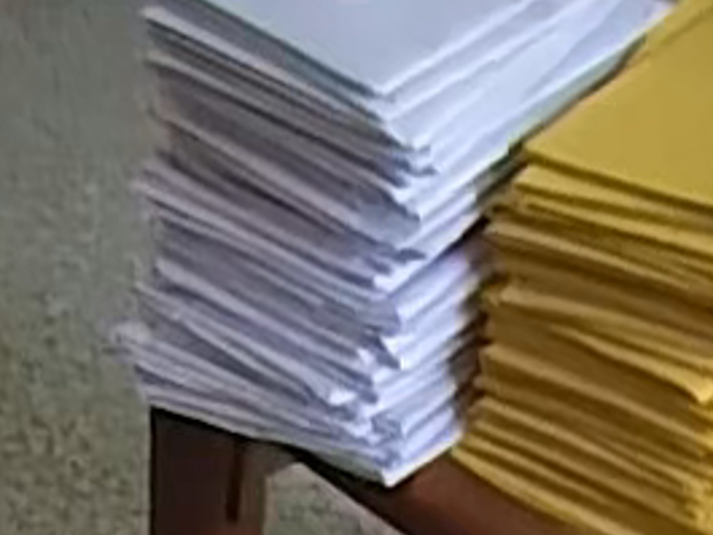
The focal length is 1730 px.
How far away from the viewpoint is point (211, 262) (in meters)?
0.754

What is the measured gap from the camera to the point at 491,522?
2.298 feet

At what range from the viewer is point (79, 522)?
1207 millimetres

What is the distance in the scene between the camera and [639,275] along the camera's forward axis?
68.2 centimetres

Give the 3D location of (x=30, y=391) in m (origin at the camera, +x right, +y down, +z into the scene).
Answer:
(-0.255, 0.097, 1.360)

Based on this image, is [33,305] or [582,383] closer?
[582,383]

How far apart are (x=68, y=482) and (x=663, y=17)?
638mm

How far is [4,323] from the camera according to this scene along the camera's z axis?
4.727ft

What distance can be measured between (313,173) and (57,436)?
65.5 centimetres

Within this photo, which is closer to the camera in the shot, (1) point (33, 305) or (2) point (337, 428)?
(2) point (337, 428)

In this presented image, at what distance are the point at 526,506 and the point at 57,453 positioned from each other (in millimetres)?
642

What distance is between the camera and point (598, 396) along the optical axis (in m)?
0.705

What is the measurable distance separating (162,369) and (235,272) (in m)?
0.055

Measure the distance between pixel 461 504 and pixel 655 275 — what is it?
126 millimetres

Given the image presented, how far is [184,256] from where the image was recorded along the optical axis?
76.3 centimetres

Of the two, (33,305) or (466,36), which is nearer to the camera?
(466,36)

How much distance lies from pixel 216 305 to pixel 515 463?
14.8 centimetres

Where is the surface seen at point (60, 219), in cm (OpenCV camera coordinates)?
(-27.1, -4.4, 159.9)

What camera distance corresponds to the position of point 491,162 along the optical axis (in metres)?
0.721

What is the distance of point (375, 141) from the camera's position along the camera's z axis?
2.164ft

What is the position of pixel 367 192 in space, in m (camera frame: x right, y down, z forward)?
(0.004, -0.029, 0.682)
